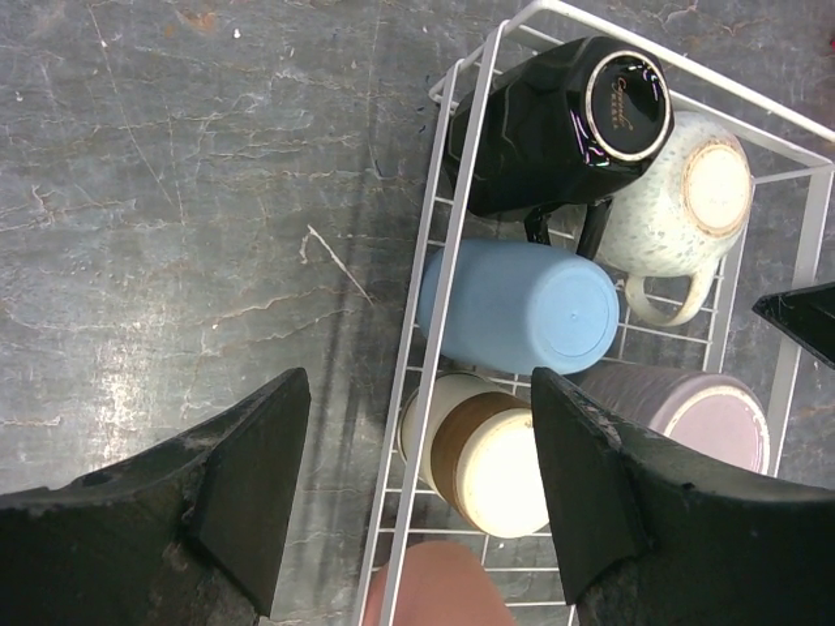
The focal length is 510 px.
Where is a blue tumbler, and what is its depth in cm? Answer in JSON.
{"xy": [531, 305], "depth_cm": 21.8}
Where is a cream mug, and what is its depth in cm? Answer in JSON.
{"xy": [676, 221], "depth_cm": 27.1}
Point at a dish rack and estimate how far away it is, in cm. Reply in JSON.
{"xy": [523, 567], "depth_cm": 41.1}
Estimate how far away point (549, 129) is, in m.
0.222
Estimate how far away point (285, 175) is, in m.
0.323
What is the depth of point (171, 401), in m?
0.311
